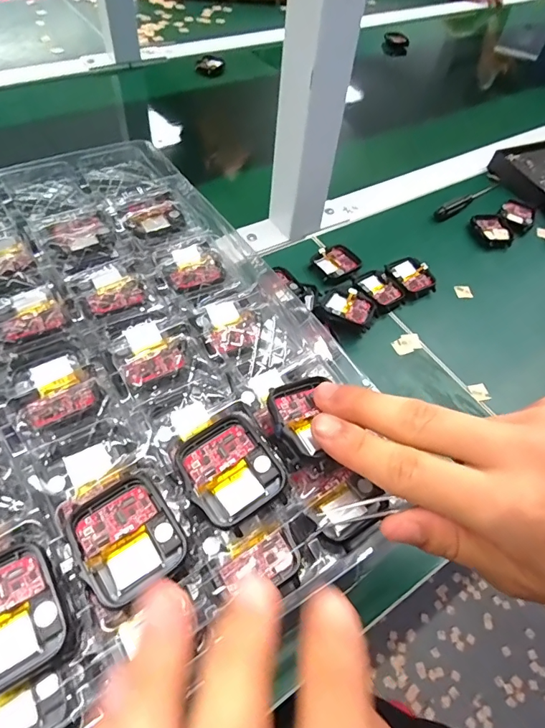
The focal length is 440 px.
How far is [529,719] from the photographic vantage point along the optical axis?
2.706 feet

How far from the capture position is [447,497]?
6.74 inches

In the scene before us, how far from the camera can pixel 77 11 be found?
74.1 centimetres

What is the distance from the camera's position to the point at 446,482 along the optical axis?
6.75 inches

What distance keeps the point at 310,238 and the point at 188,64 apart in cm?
41.0

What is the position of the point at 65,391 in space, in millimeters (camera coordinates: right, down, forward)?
(-103, 14, 222)

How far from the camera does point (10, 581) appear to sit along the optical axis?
0.543 feet

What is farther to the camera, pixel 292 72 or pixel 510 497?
pixel 292 72

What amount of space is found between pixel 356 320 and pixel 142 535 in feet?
0.829

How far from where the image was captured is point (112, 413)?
210 millimetres

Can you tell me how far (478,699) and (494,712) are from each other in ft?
0.104

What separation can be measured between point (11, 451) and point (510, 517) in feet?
0.671

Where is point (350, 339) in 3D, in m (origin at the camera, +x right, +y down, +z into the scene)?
(0.066, -0.021, 0.378)

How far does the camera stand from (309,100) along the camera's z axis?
0.341 m

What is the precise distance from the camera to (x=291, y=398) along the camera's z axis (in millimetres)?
218

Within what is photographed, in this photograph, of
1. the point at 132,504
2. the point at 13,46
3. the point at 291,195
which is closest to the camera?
the point at 132,504

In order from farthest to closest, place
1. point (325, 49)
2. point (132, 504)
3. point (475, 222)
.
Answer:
point (475, 222) → point (325, 49) → point (132, 504)

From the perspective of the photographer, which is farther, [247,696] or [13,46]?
[13,46]

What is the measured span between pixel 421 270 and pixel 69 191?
1.021 feet

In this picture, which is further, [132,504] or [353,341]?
[353,341]

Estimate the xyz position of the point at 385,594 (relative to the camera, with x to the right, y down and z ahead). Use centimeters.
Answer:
(6.9, 14.1, 27.3)

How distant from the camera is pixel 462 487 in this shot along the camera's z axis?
16.8 cm

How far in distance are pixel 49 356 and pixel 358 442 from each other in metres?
0.157
